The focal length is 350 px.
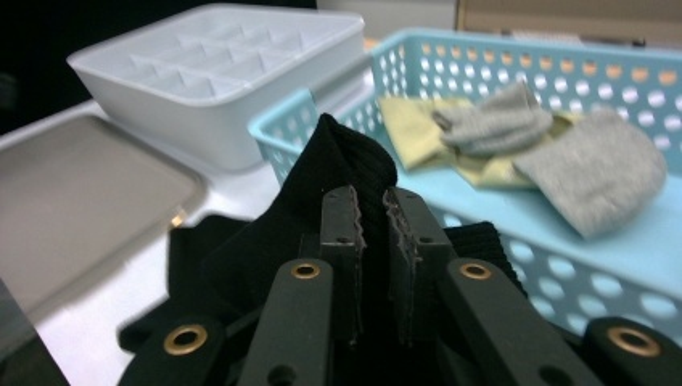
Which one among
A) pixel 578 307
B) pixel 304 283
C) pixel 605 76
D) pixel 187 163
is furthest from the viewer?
pixel 187 163

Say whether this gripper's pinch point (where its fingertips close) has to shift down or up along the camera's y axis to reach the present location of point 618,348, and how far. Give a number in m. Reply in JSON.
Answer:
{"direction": "down", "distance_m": 0.017}

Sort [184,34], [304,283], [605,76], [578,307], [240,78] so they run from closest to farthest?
[304,283], [578,307], [605,76], [240,78], [184,34]

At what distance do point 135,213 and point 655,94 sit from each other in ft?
1.364

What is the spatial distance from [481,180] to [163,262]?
24.9cm

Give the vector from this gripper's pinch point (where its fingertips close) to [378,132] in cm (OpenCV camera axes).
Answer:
(2.9, -6.5, 22.7)

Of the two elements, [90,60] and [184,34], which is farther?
[184,34]

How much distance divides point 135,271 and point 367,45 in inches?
19.84

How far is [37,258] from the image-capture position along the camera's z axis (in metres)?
0.280

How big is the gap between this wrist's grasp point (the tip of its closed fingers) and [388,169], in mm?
17

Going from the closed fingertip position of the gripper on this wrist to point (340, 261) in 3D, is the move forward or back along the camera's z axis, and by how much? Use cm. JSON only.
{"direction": "back", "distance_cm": 3.6}

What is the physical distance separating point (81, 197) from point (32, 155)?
14.8 cm

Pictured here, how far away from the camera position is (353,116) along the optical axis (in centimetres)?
30.5

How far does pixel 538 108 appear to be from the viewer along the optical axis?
0.288m

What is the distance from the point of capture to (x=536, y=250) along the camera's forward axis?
0.139 metres

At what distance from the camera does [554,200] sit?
227mm

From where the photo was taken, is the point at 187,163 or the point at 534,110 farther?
the point at 187,163

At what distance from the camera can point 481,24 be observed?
54.37 inches

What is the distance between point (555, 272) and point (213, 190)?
27.3 centimetres

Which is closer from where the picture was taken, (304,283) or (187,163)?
(304,283)

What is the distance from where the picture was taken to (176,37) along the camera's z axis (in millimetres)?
524

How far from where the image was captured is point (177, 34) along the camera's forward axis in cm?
52.5

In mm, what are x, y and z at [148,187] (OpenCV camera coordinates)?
(-184, -5, 335)

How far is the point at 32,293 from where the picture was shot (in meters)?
0.252

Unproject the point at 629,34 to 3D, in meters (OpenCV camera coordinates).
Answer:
(0.961, -0.525, 1.152)

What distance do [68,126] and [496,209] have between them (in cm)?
53.0

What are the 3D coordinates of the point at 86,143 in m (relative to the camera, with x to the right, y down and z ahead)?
(-0.308, -0.059, 0.421)
